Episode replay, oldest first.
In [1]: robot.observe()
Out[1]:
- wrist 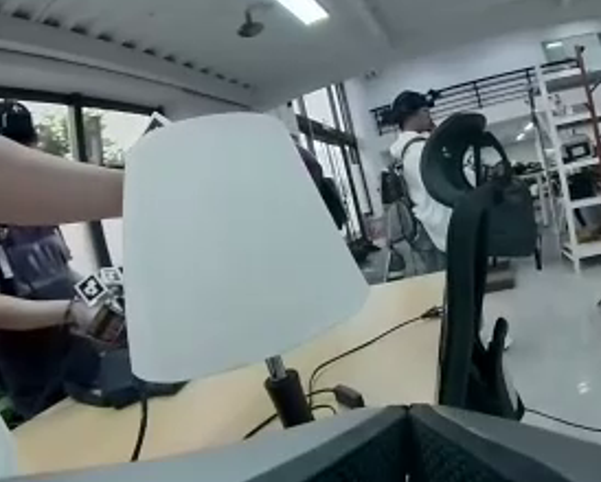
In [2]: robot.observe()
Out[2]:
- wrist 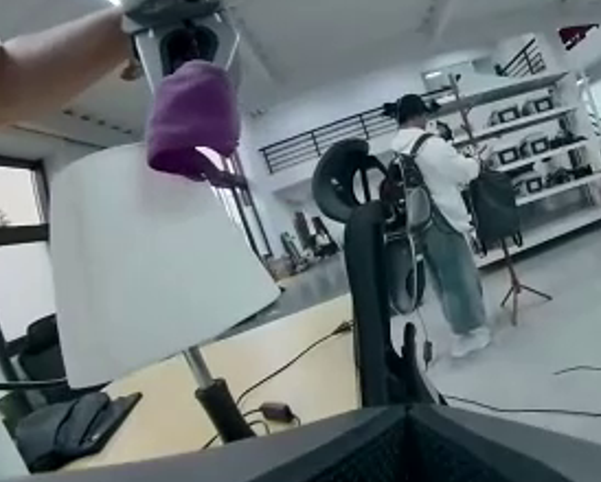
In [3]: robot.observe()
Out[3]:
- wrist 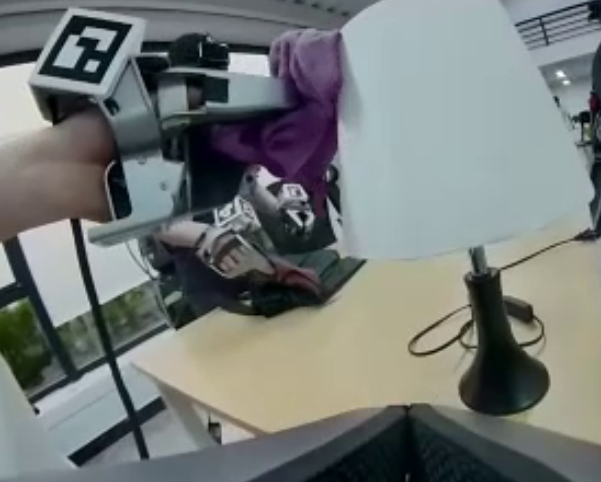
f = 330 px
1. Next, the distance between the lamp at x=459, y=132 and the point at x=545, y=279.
About 44.1cm.
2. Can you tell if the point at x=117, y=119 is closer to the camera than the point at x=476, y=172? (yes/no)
no
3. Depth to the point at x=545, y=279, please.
I'd estimate 43.7cm.
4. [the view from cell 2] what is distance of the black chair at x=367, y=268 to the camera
The black chair at x=367, y=268 sits about 52.3cm away.
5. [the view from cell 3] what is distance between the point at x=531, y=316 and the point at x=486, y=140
Best guess: 32.9cm.
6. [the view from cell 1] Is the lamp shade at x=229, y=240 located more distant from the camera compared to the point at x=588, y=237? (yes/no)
no
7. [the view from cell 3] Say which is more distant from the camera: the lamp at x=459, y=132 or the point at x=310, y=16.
The more distant is the point at x=310, y=16.
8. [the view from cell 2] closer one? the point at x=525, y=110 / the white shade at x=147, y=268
That's the white shade at x=147, y=268.
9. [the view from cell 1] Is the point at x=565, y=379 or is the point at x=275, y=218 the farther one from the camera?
The point at x=565, y=379 is more distant.
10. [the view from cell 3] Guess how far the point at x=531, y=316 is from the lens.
Estimated at 35.2cm.
